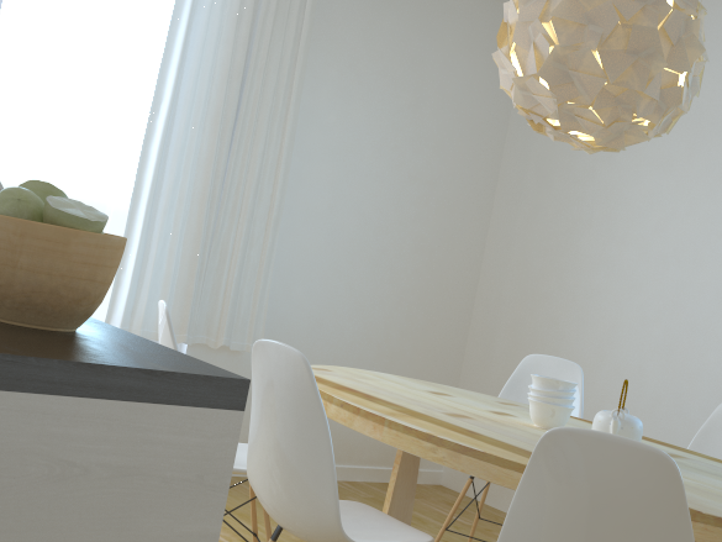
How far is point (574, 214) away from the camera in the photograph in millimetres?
5618

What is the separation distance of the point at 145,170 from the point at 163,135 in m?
0.18

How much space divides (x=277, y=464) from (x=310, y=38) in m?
3.05

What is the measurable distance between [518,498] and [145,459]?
100cm

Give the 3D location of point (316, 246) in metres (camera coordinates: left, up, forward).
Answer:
(0.22, 0.13, 5.49)

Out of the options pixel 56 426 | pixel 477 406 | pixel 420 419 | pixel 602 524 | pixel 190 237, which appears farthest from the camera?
pixel 190 237

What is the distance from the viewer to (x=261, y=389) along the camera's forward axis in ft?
8.85

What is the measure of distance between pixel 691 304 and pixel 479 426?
2157 millimetres

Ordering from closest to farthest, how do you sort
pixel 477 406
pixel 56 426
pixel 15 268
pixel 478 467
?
pixel 56 426 → pixel 15 268 → pixel 478 467 → pixel 477 406

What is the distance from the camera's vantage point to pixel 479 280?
20.1 ft

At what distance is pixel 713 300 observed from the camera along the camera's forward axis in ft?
15.9

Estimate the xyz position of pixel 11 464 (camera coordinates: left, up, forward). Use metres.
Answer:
(0.38, -0.21, 1.22)

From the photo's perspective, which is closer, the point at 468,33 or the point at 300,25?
the point at 300,25

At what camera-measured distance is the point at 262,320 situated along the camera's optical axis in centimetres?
527

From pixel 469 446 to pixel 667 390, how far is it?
2.53 m

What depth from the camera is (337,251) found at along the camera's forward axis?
219 inches

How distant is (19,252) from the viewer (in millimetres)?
1452

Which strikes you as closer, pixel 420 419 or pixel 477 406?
pixel 420 419

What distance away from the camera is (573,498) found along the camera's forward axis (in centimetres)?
203

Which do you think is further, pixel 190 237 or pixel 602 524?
pixel 190 237

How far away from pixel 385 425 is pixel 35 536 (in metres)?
1.78

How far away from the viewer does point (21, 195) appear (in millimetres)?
1497

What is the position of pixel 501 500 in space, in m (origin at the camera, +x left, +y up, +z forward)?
(-0.74, -1.20, 5.74)
